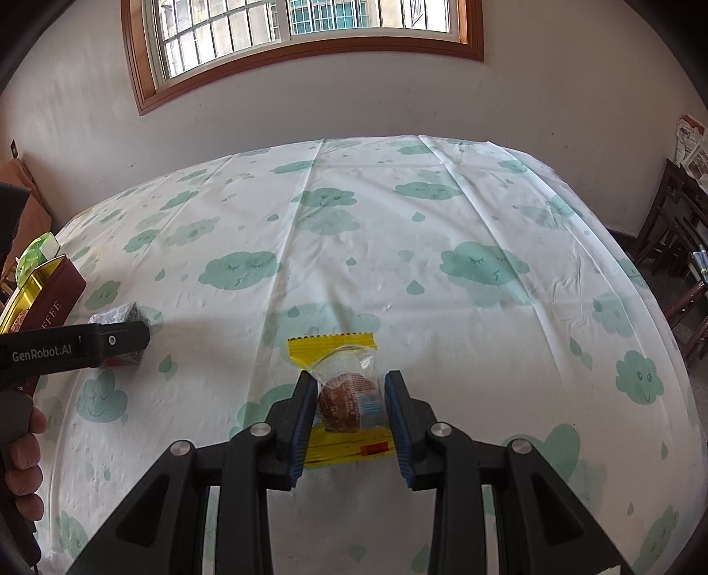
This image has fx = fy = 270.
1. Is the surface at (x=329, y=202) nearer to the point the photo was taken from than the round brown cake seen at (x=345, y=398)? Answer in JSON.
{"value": false}
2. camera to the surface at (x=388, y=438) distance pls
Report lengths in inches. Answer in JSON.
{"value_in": 4.0}
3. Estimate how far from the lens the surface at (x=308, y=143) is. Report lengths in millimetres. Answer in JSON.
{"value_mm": 418}
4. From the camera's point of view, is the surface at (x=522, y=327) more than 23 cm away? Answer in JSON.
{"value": false}
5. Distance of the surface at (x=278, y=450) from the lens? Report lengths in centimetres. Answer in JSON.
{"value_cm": 7.0}
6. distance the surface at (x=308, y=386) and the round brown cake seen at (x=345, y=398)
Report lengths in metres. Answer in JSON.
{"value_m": 0.015}
